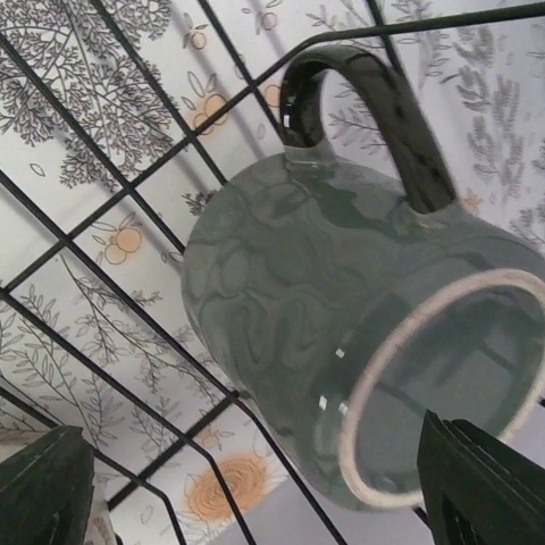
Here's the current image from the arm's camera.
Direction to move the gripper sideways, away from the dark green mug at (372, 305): left.
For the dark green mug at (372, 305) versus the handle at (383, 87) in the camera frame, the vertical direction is down.
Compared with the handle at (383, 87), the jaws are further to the left in the image.
